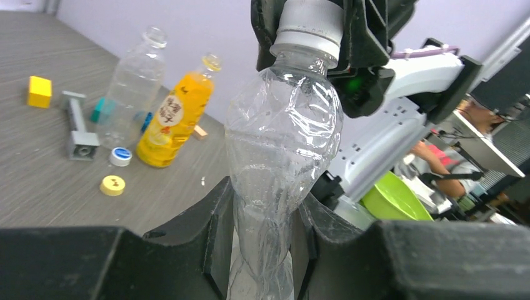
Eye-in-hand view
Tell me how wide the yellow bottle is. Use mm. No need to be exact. 61mm, roughly.
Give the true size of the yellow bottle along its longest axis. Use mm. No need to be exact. That's around 216mm.
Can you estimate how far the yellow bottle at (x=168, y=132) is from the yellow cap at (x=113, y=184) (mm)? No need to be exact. Looks like 112mm.
